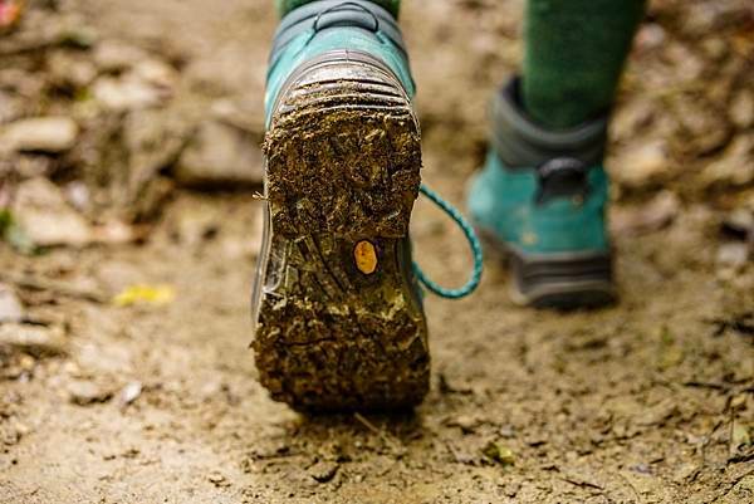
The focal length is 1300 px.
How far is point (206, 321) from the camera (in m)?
0.978
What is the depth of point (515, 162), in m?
1.027
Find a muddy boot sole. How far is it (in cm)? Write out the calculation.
Position in the image: (341, 243)
Endpoints: (341, 54), (341, 409)
Apparent size = 409 - 54 = 355 px
Actual size ≈ 20.9 cm
Distance from the camera = focal length · actual size / apparent size = 1300 · 20.9 / 355 = 76.5 cm
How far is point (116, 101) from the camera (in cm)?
116.9
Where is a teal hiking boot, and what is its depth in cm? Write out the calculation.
Position in the image: (546, 208)
Endpoints: (513, 82), (573, 306)
Apparent size = √((573 - 513)² + (306 - 82)²) = 232 px
Actual size ≈ 18.1 cm
Distance from the camera = focal length · actual size / apparent size = 1300 · 18.1 / 232 = 101.4 cm
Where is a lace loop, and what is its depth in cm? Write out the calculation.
Position in the image: (471, 245)
Endpoints: (439, 195), (459, 298)
Apparent size = √((459 - 439)² + (298 - 195)²) = 105 px
Actual size ≈ 6.8 cm
Distance from the camera = focal length · actual size / apparent size = 1300 · 6.8 / 105 = 84.2 cm
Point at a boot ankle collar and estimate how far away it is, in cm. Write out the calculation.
Position in the image: (538, 137)
Endpoints: (493, 122), (603, 152)
Apparent size = √((603 - 493)² + (152 - 122)²) = 114 px
Actual size ≈ 9.0 cm
Distance from the camera = focal length · actual size / apparent size = 1300 · 9.0 / 114 = 102.6 cm
